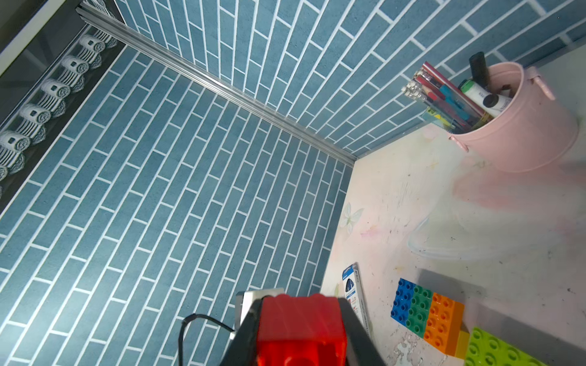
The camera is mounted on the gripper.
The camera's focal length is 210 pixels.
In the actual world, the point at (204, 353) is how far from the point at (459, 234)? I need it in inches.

26.8 in

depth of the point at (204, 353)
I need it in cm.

57.5 cm

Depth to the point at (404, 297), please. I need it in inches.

13.4 in

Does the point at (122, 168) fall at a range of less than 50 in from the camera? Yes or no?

yes

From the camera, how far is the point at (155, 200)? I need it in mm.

587 mm

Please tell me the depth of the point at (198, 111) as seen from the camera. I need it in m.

0.663 m

